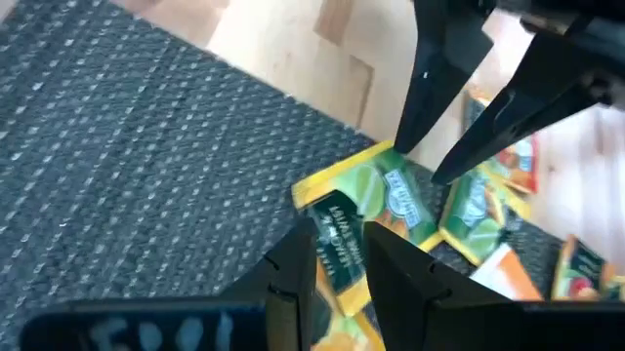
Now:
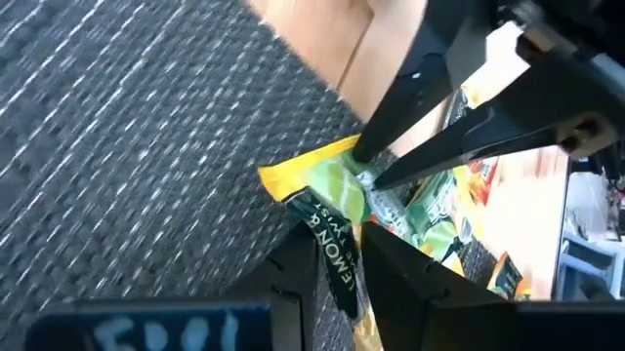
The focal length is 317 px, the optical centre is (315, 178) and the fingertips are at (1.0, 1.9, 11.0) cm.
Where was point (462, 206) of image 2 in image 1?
[499, 198]
